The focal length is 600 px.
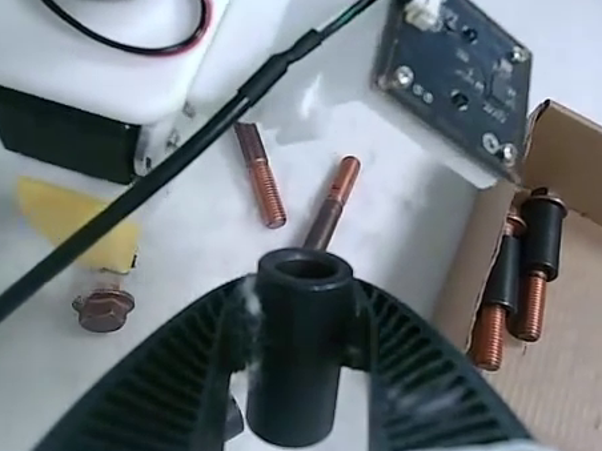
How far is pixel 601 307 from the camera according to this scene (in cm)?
27.5

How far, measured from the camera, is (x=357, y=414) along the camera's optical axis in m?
0.23

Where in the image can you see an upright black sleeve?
(304, 276)

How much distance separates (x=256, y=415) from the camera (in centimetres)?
12.9

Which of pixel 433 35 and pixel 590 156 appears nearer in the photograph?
pixel 433 35

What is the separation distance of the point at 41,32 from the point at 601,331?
253 mm

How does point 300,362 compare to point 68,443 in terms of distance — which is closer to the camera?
point 68,443

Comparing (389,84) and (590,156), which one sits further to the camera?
(590,156)

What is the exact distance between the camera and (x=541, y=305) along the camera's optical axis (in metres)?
0.26

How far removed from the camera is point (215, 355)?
0.343ft

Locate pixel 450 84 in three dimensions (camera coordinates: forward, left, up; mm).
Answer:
(141, -36, 34)

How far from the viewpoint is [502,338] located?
0.840 feet

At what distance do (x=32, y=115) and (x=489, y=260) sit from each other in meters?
0.16

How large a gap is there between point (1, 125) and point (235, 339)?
0.07m

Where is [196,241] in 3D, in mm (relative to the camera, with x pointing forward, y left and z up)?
(247, 42, -6)

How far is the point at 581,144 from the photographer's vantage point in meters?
0.27

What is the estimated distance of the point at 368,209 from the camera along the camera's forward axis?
273 millimetres

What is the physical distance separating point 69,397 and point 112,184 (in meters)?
0.09
